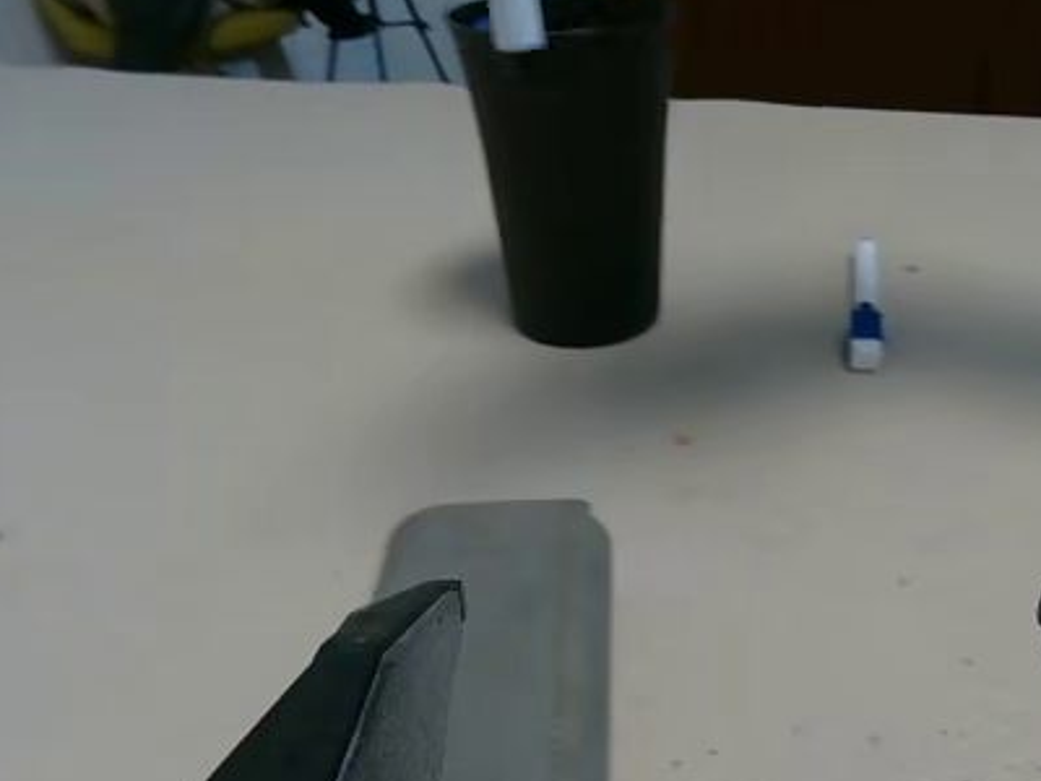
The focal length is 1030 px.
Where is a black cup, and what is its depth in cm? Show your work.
Pixel: (573, 157)
Edges: (493, 180), (663, 155)
Apparent size = sqrt((663 - 493)**2 + (180 - 155)**2) = 172 px
True size ~ 6.0 cm
Distance = focal length * true size / apparent size = 1030 * 6.0 / 172 = 35.9 cm
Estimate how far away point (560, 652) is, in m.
0.22
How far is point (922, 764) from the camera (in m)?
0.22
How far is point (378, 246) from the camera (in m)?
0.48
